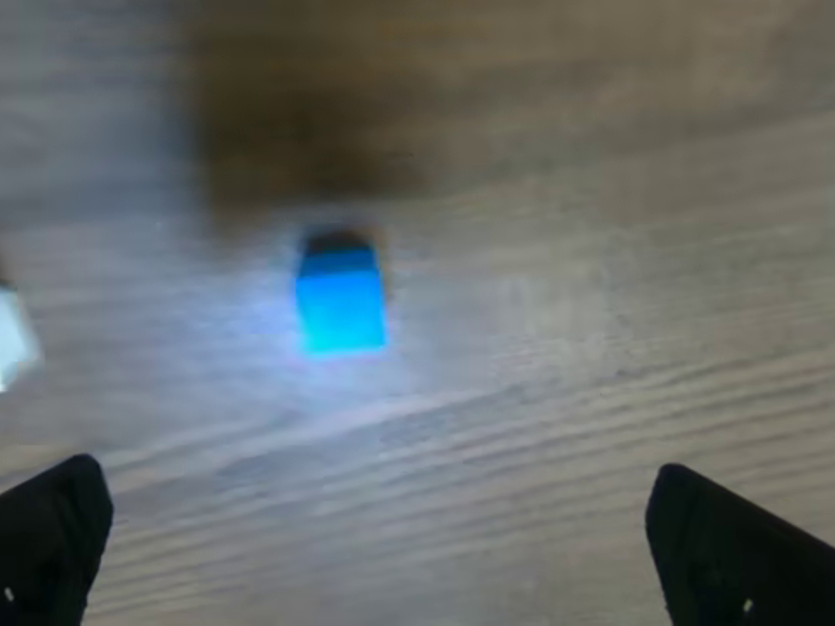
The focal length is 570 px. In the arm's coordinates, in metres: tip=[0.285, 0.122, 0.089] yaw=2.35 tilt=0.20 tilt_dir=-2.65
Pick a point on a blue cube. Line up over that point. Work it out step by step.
Blue cube: at (340, 301)
Going straight down, the gripper lands at: (366, 341)
Error right in the picture ≈ -0.008 m
Error up in the picture ≈ 0.012 m
Picture right, in the arm's axes = (cos(yaw), sin(yaw)) = (cos(2.35), sin(2.35)) = (-0.703, 0.711)
Picture up, in the arm's axes = (-sin(yaw), cos(yaw)) = (-0.711, -0.703)
Move = error right × picture right + error up × picture up = -0.008 × (-0.703, 0.711) + 0.012 × (-0.711, -0.703) = (-0.003, -0.014) m
Target = tip + move = (0.285, 0.122) + (-0.003, -0.014) = (0.282, 0.108) m
Distance to move = √((-0.003)² + (-0.014)²) = 0.014 m
Lined up to begin with (within 0.02 m)? 0.014 < 0.02, so yes
